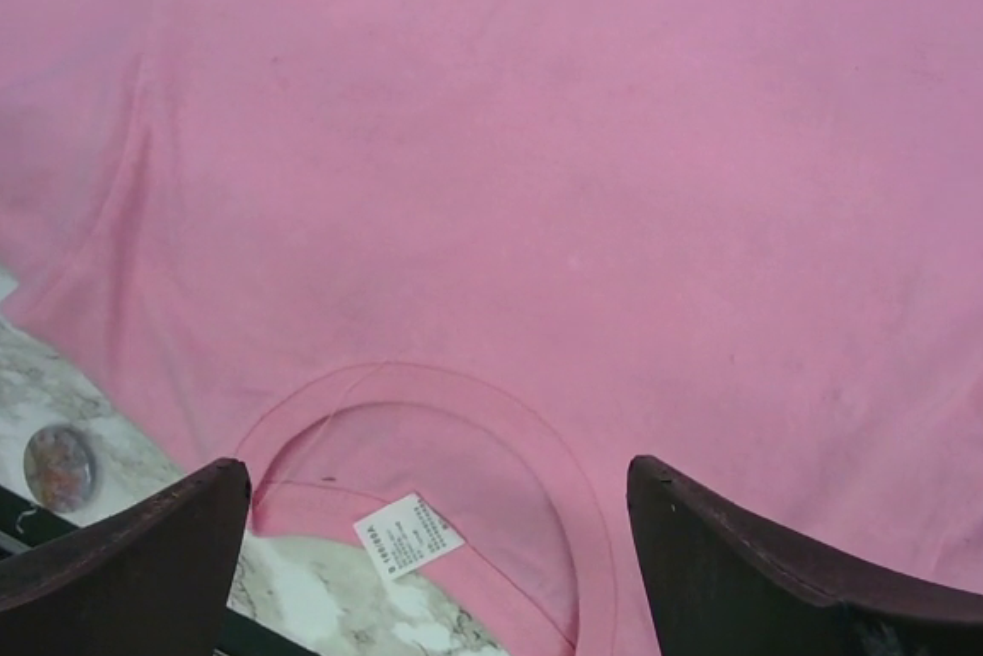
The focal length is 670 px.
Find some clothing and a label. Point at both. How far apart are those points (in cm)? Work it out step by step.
Clothing: pixel (465, 241), depth ≈ 28.3 cm
Label: pixel (406, 534), depth ≈ 29.8 cm
Offset in the image plane ≈ 13.0 cm
Depth offset = 29.8 - 28.3 = 1.5 cm
Total distance = √(offset in the image plane² + depth offset²) = √(13.0² + 1.5²) = 13.1 cm
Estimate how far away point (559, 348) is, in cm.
28.1
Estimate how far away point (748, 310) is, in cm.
26.6
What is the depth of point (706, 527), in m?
0.100
